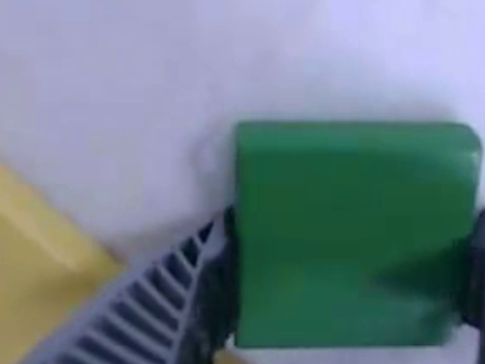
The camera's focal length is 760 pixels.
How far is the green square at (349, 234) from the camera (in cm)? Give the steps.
True size ≈ 3.4 cm
Edge pixels: (239, 234), (467, 234)
Apparent size = 467 - 239 = 228 px
Depth = focal length · true size / apparent size = 760 · 3.4 / 228 = 11.3 cm
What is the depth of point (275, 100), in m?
0.121
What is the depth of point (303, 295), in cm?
11.9
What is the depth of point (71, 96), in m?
0.122
